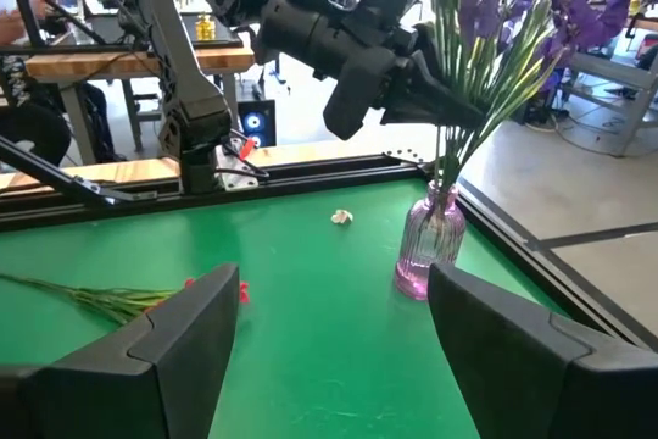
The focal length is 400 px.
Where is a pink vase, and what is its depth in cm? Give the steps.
Location: (434, 231)
Edges: (403, 235), (458, 247)
Span in pixels = sqrt((458 - 403)**2 + (247 - 235)**2) = 56 px
Physical span ~ 5.7 cm
Distance = focal length * physical span / span in pixels = 400 * 5.7 / 56 = 40.7 cm
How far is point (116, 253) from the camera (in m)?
0.504
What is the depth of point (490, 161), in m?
2.703
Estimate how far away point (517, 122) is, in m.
3.361
